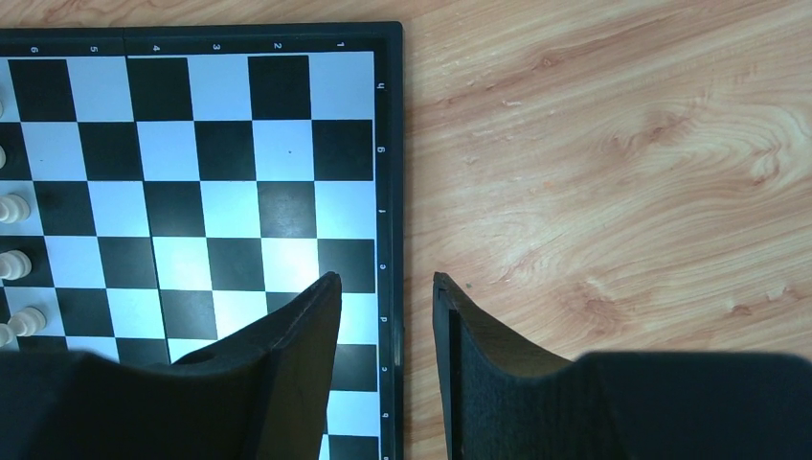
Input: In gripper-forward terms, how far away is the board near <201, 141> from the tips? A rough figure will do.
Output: 9 cm.
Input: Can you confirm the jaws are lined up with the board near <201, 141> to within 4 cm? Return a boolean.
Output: False
